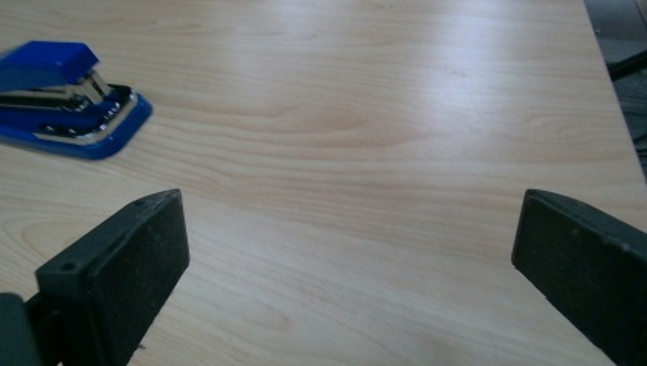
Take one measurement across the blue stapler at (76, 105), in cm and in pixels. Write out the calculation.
True span: about 6.7 cm
Edge pixels: (76, 43), (76, 156)
Span in the image = 156 - 43 = 113 px
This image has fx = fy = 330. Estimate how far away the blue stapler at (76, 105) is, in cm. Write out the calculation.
Depth = focal length * true span / span in the image = 330 * 6.7 / 113 = 19.6 cm
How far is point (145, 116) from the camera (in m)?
0.227
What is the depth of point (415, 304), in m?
0.138
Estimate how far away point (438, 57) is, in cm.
25.0
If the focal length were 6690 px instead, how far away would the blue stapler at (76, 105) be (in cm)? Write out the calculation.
Depth = focal length * true span / span in the image = 6690 * 6.7 / 113 = 396.7 cm
